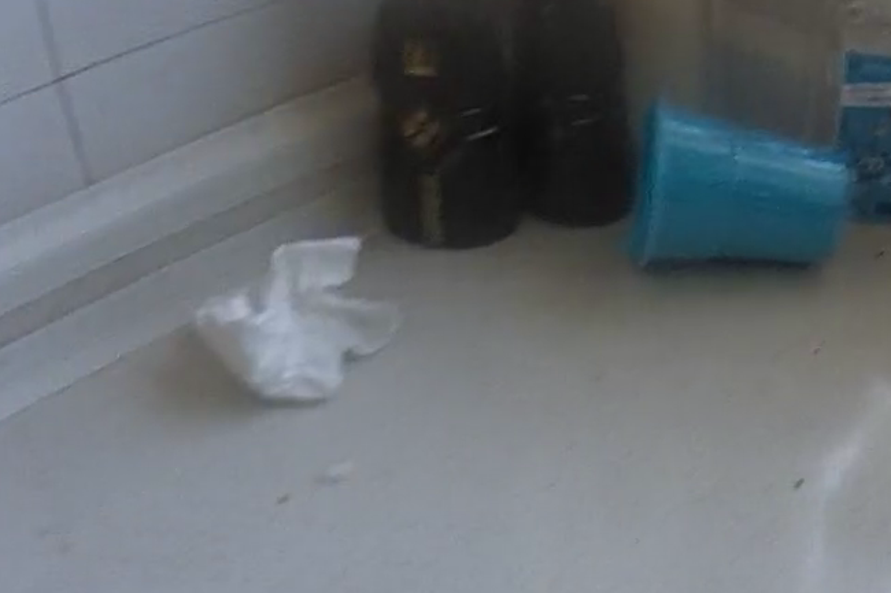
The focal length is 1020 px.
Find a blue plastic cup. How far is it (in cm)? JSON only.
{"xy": [724, 192], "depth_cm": 37.2}
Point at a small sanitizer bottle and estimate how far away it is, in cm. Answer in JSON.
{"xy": [884, 37], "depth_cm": 37.0}
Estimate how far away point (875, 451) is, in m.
0.327
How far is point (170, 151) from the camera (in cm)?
39.3
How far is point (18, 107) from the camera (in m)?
0.340
